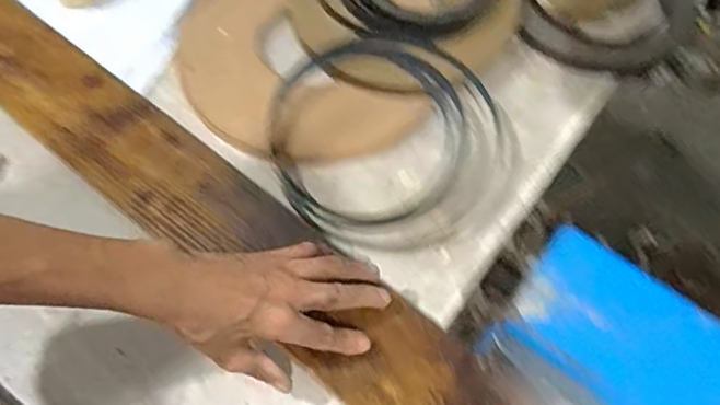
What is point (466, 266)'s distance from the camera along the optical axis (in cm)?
58.2

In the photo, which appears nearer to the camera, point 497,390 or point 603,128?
point 497,390

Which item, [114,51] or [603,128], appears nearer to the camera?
[114,51]

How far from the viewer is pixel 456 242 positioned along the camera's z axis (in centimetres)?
59.7

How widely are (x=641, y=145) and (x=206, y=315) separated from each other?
158.6 centimetres

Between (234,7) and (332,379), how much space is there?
0.447m

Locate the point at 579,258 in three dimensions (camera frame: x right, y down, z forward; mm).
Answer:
(167, 43, 469)

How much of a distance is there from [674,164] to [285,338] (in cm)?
154.1

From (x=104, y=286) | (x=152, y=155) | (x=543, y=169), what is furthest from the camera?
(x=543, y=169)

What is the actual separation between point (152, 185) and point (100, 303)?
17.9 cm

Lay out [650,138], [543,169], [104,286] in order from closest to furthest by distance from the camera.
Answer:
[104,286] → [543,169] → [650,138]

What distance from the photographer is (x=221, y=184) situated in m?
0.582

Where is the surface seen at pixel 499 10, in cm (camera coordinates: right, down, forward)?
(16.0, -22.0, 70.5)

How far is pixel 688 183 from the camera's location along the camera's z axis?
164.7 cm

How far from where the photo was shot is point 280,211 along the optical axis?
1.895 ft

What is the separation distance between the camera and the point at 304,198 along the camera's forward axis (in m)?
0.602

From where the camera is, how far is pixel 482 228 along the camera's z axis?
603 mm

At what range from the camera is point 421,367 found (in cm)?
50.3

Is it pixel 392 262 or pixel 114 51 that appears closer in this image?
pixel 392 262

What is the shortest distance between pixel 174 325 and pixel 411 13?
45.6cm

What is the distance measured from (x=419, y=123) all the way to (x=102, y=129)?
1.046ft

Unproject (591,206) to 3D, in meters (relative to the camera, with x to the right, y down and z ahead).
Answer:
(0.667, 0.011, 1.774)

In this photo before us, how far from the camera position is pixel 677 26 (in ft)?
5.788
